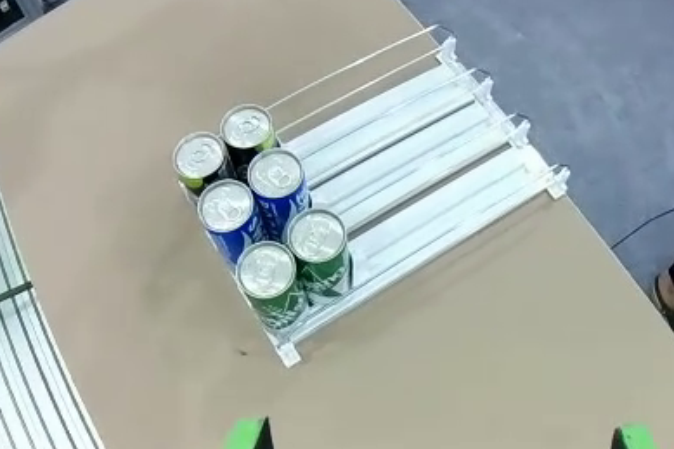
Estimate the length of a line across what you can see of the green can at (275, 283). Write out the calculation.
Physical span ≈ 4.8 cm
Edges: (247, 297), (297, 273)
Apparent span = sqrt((297 - 247)^2 + (297 - 273)^2) = 55 px
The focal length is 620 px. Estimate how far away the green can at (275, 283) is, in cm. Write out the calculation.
Depth = focal length * physical span / apparent span = 620 * 4.8 / 55 = 54.1 cm
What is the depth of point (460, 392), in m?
0.64
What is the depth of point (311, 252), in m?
0.53
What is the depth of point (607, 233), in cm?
172.2
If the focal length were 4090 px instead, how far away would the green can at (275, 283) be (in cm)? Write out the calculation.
Depth = focal length * physical span / apparent span = 4090 * 4.8 / 55 = 356.9 cm
